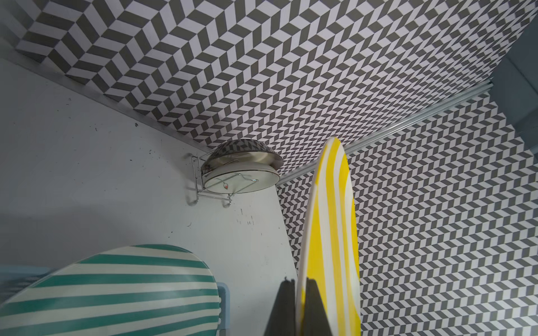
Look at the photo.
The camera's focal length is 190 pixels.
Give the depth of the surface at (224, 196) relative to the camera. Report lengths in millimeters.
605 millimeters
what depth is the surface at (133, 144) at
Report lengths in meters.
0.397 meters
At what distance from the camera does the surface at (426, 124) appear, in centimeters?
75.2 centimeters
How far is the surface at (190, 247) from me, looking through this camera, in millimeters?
431 millimeters
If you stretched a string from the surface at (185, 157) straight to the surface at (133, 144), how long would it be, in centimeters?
13.2 centimeters
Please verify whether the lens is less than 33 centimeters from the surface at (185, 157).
no
